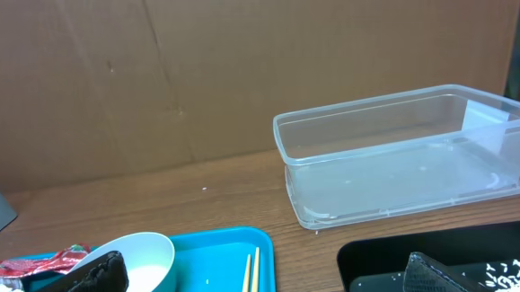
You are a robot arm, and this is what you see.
**With a forward move of 40 cm, do the fingertips end up short of where they'd be level with the wooden stick located at (247, 268)?**
no

**Based on this photo, does the end effector appear left of the wooden stick located at (247, 268)?**
no

**With respect to the wooden stick located at (247, 268), what is the relative position of the teal tray located at (214, 251) along the camera's left/right, up/down and forward/back axes? (in centimetres) Count right and up and forward as positive.**
-4.5, +0.6, +4.2

